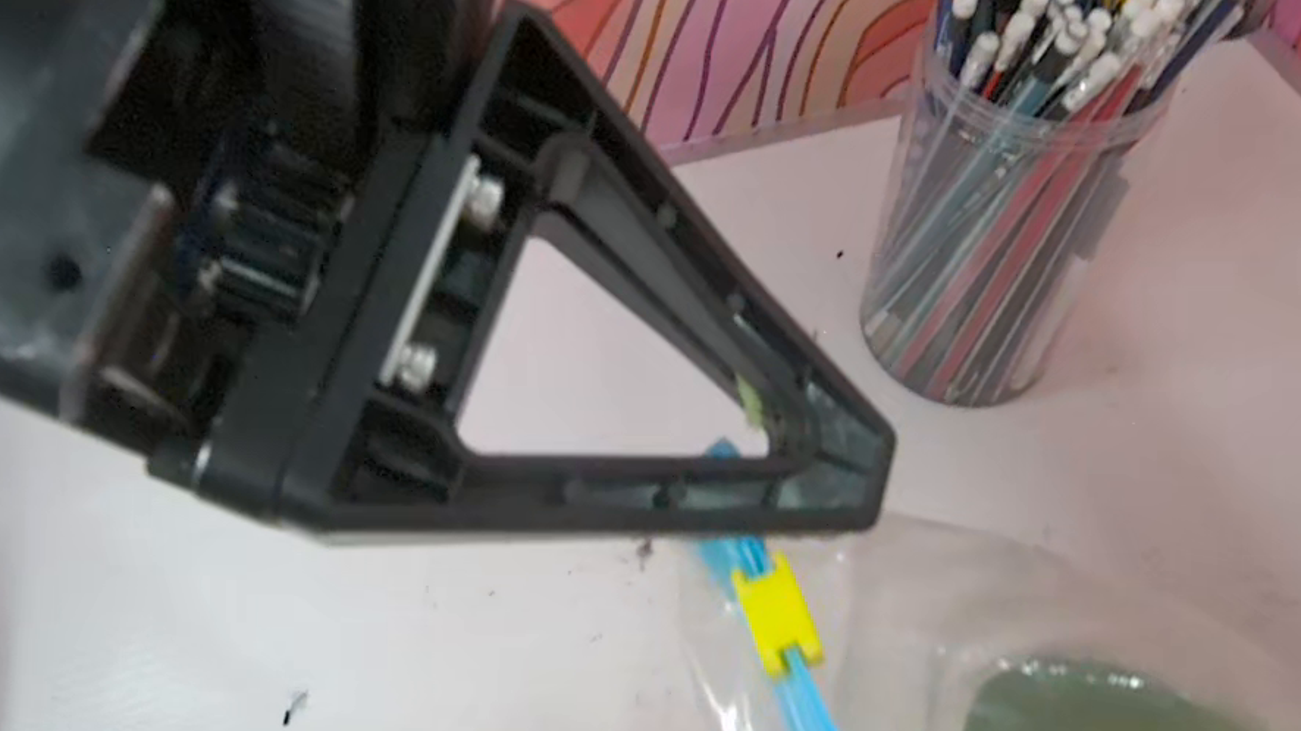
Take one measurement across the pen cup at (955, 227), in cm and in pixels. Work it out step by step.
Real span ≈ 7.8 cm
Opposite edges: (884, 211), (1088, 258)
Span in the image = √((1088 - 884)² + (258 - 211)²) = 209 px
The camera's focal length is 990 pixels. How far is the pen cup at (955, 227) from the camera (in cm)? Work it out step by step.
Distance from the camera = focal length · real span / span in the image = 990 · 7.8 / 209 = 36.9 cm
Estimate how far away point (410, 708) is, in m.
0.365
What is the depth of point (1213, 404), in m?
0.424
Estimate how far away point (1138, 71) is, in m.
0.299
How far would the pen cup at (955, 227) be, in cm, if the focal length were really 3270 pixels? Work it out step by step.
Distance from the camera = focal length · real span / span in the image = 3270 · 7.8 / 209 = 122.0 cm
